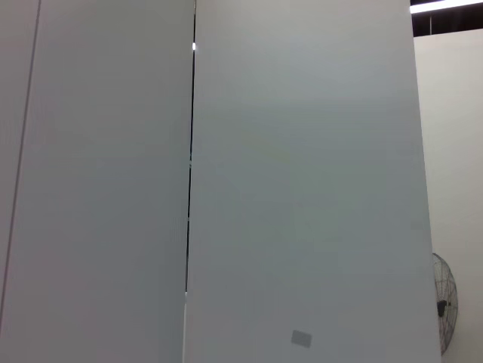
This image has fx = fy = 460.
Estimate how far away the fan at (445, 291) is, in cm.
225.5
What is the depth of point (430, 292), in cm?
68.6
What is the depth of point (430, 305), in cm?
68.2
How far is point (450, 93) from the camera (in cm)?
267.8
